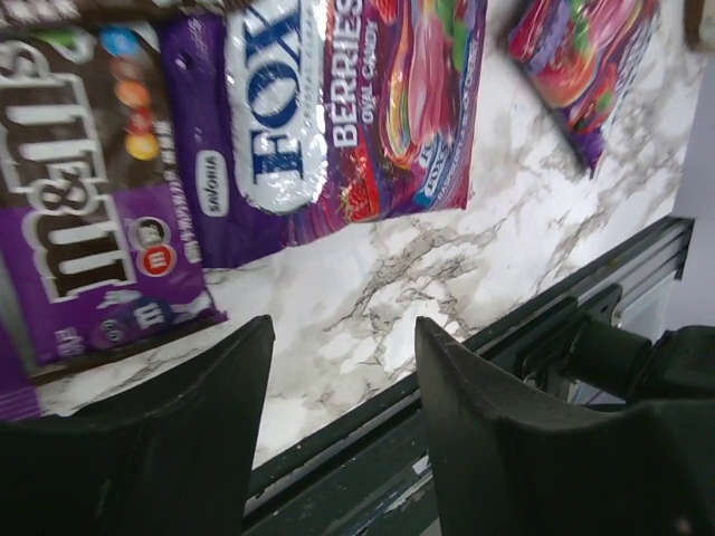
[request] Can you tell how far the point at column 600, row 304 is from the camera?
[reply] approximately 45.5cm
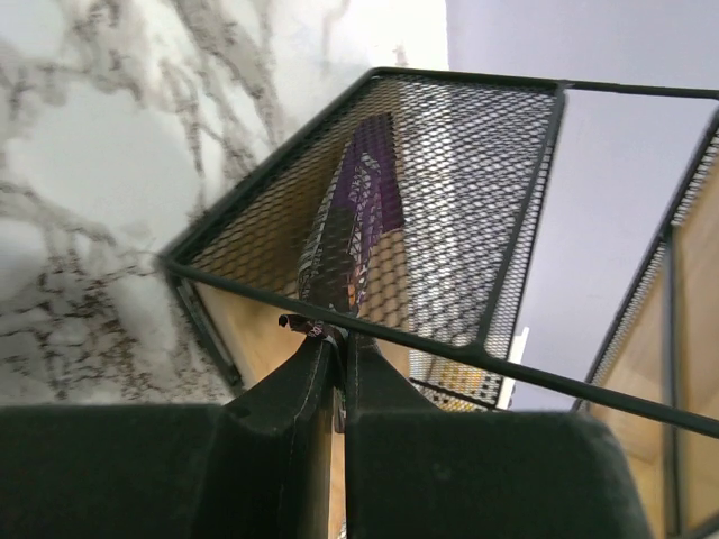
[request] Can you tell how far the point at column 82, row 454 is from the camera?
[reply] approximately 3.2cm
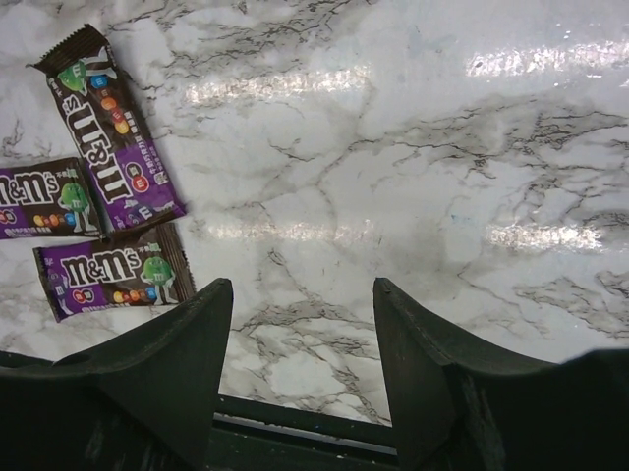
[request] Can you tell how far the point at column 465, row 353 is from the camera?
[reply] approximately 7.6cm
